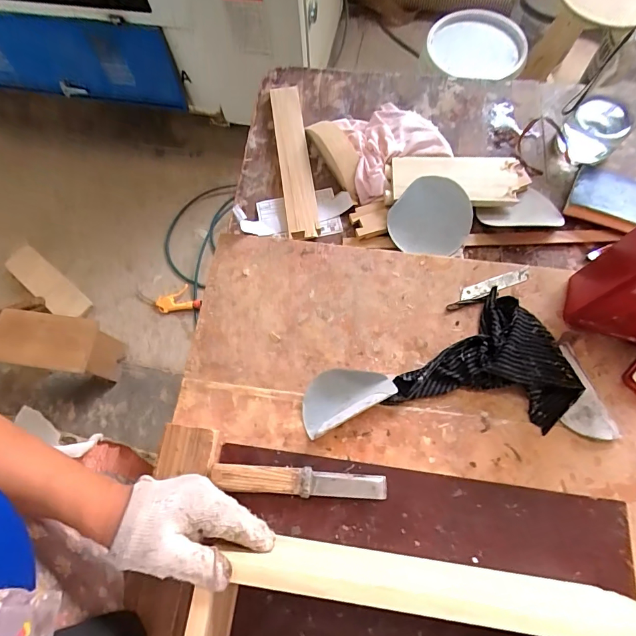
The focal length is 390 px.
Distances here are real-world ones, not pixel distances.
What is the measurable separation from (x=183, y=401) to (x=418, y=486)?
300 mm

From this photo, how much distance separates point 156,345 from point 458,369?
1082 mm

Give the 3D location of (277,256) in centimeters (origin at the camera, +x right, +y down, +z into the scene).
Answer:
(-5.7, -8.8, 55.4)

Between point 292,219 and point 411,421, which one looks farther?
point 292,219

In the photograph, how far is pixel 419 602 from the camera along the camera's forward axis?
307mm

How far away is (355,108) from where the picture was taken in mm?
689

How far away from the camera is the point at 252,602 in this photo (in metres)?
0.412

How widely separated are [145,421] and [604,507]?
1192mm

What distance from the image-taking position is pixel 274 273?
0.544 meters

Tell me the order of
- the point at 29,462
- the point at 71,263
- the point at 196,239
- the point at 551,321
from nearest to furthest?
the point at 29,462, the point at 551,321, the point at 196,239, the point at 71,263

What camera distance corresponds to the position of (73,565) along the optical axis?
35.2 cm

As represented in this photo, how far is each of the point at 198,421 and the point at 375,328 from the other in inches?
9.92

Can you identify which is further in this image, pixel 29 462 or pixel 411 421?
pixel 411 421

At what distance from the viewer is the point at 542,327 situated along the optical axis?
491 mm

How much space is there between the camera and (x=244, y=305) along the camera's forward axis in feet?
1.767

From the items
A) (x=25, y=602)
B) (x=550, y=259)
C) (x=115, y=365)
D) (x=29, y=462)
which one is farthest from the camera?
(x=115, y=365)

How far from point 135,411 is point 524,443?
3.793 feet

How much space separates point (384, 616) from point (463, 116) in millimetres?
717

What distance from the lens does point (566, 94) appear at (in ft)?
2.162

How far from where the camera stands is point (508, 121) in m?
0.645

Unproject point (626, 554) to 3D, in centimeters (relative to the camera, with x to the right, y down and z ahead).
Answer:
(32.8, 25.1, 41.5)

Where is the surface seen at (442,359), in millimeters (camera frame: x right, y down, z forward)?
(154, 52, 483)
